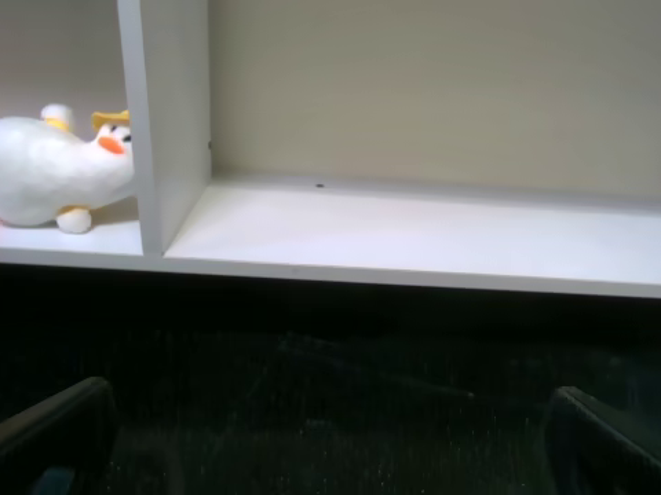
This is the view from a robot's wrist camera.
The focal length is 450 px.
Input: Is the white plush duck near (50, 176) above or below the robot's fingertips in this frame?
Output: Above
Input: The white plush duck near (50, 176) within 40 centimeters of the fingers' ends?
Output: Yes
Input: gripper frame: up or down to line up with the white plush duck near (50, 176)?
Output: Down
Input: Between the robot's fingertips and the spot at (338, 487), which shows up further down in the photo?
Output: The spot at (338, 487)
